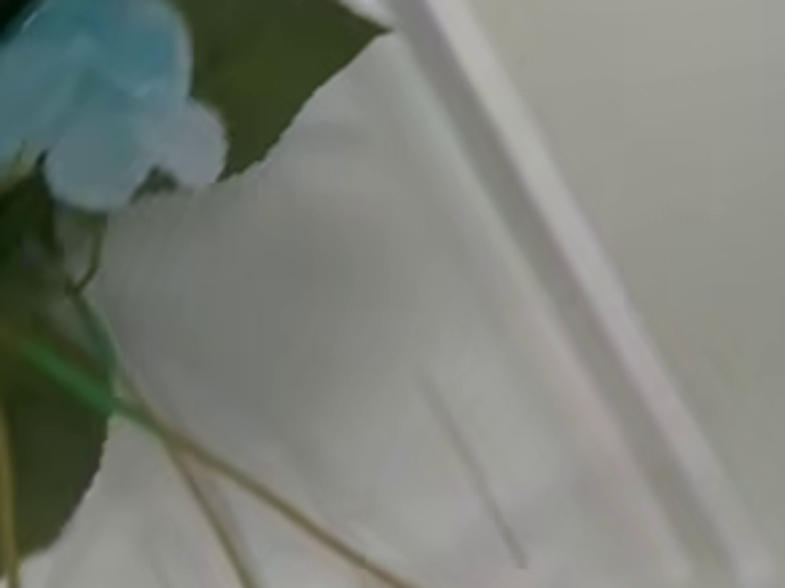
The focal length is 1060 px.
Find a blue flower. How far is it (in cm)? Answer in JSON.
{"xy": [100, 81], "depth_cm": 24.1}
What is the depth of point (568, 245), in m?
0.350
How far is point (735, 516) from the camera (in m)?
0.346
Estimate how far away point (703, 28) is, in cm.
40.8
